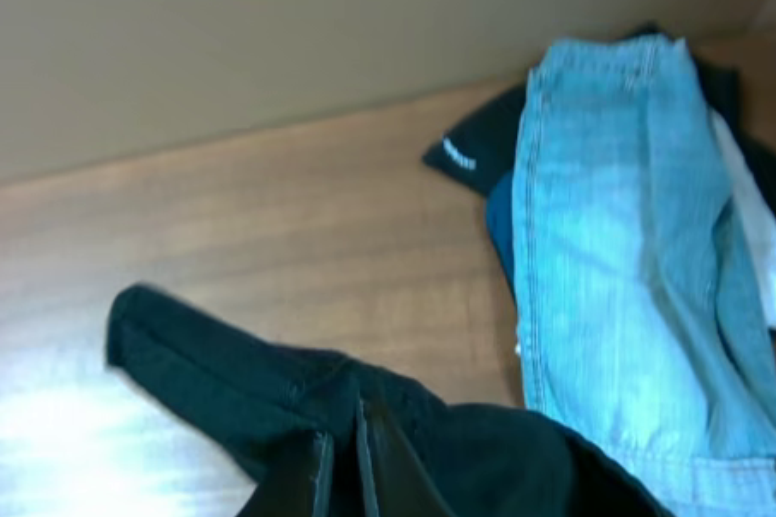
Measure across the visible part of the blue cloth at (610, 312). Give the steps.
Physical size: about 21.8 cm
Edges: (520, 343), (750, 265)
Size in pixels = sqrt((750 - 520)^2 + (343 - 265)^2) = 243 px
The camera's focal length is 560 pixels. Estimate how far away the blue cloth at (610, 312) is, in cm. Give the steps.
Depth = focal length * physical size / size in pixels = 560 * 21.8 / 243 = 50.2 cm
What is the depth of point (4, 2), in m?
0.587
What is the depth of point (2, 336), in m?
0.680
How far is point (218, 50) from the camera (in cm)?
67.1
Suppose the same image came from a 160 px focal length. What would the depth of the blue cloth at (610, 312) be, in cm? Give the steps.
Depth = focal length * physical size / size in pixels = 160 * 21.8 / 243 = 14.4 cm
